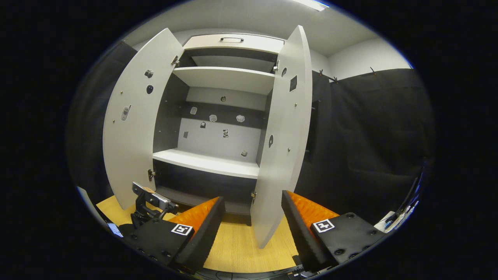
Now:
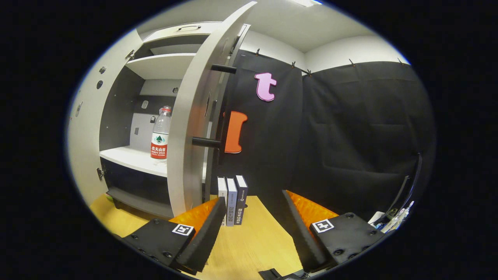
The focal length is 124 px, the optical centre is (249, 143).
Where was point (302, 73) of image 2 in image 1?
[330, 80]
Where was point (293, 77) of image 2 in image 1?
[322, 84]
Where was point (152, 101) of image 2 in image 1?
[199, 107]
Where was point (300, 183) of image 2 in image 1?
[328, 183]
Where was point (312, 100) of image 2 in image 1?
[339, 107]
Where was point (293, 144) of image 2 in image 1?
[324, 148]
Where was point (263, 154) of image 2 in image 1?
hidden
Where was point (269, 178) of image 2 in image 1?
[302, 178]
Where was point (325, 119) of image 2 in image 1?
[351, 125]
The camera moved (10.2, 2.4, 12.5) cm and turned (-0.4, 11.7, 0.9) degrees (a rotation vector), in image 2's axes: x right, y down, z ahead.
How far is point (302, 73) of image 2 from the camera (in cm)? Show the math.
In image 1: (330, 80)
Lens distortion: too large to triangulate
Estimated depth ~ 103.4 cm
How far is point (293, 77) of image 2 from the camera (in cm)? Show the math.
In image 1: (322, 84)
Lens distortion: too large to triangulate
Estimated depth ~ 95.8 cm
